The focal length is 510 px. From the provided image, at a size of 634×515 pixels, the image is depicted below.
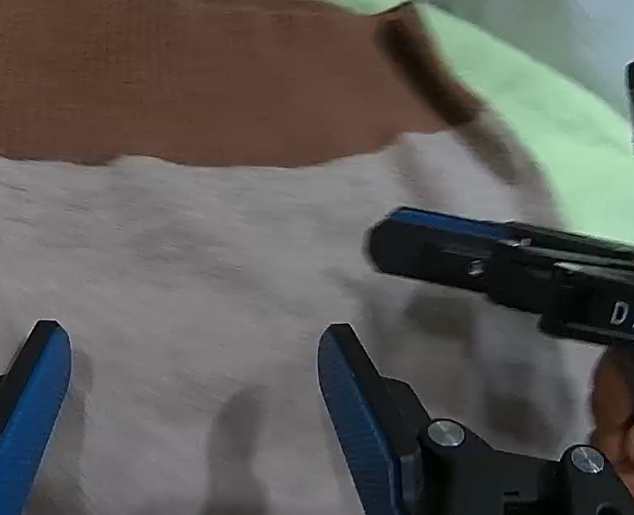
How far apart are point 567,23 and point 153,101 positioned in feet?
1.470

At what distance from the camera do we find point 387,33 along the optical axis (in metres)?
0.276

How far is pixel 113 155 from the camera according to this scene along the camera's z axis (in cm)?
15.0

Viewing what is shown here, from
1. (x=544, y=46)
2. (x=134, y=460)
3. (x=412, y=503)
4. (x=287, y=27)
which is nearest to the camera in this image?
(x=412, y=503)

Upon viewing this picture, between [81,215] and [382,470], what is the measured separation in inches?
4.23

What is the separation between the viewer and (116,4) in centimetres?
17.2

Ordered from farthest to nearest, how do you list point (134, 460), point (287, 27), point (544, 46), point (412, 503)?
point (544, 46)
point (287, 27)
point (134, 460)
point (412, 503)

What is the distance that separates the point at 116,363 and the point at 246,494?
49mm

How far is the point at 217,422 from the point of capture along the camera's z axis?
0.131 m

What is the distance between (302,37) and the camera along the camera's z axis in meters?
0.233

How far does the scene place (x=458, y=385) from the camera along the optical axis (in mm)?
192

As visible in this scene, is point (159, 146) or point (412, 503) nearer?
point (412, 503)

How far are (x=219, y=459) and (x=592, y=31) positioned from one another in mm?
549

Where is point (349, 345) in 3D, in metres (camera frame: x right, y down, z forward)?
(0.007, 0.019, 0.110)

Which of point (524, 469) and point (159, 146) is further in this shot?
point (159, 146)

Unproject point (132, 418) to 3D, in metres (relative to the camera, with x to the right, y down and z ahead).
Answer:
(-0.044, 0.042, 0.119)

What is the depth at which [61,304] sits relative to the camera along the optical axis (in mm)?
122

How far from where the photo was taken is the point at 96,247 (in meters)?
0.135

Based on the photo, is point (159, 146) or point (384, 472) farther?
point (159, 146)

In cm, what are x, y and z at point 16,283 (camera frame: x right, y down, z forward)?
(-7.7, 0.9, 11.8)

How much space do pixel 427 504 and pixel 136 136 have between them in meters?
0.139

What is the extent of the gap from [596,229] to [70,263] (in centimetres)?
37.4

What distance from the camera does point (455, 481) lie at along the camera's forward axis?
0.234 ft
